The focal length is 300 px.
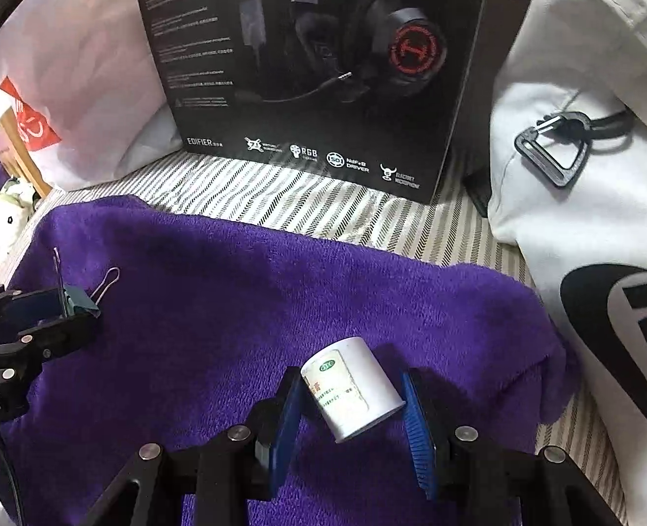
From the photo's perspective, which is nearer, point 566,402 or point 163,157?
point 566,402

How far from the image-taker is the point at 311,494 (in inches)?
3.70

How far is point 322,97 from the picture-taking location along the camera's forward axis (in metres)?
0.15

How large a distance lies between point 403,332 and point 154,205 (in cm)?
20.5

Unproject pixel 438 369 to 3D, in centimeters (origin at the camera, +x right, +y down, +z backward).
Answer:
(4.8, 4.4, -11.3)

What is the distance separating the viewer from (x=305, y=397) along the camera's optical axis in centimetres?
11.0

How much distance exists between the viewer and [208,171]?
22.3cm

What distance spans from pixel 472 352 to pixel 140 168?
298 millimetres

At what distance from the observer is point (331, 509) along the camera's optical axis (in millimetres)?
90

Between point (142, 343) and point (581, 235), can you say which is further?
point (142, 343)

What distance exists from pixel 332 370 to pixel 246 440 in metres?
0.04

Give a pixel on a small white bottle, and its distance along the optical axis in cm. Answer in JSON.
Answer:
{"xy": [354, 390], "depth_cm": 9.3}

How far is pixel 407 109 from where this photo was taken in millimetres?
140

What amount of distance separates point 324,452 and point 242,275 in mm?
87

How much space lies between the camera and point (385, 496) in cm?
9.1

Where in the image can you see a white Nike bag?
(617, 260)

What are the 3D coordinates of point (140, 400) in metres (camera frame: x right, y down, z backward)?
(-0.094, 0.064, -0.120)

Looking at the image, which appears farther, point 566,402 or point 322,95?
point 322,95

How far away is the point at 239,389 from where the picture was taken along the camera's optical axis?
0.12 meters
